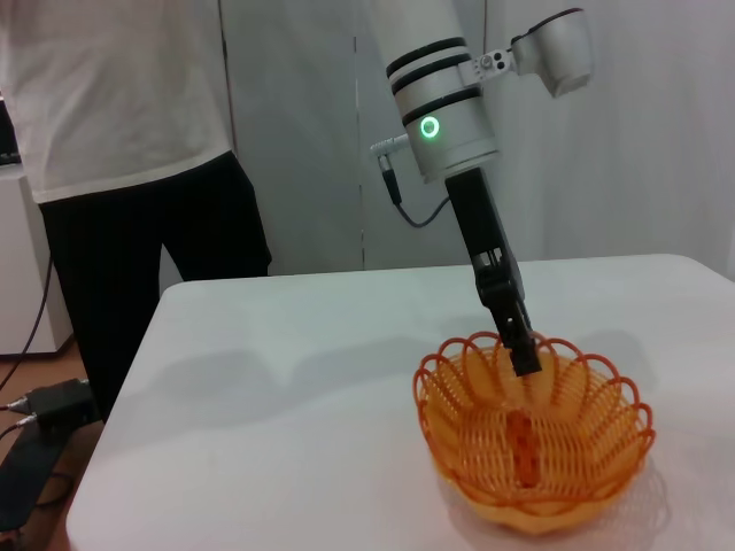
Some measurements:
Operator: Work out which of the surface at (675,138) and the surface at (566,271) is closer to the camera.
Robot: Between the surface at (675,138) and the surface at (566,271), the one more in the foreground is the surface at (566,271).
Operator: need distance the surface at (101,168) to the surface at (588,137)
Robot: Taking depth into account, the surface at (101,168) and the surface at (588,137) are 89.5 cm apart.
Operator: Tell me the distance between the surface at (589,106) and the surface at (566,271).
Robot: The surface at (566,271) lies at a distance from the surface at (589,106) of about 70.0 cm.
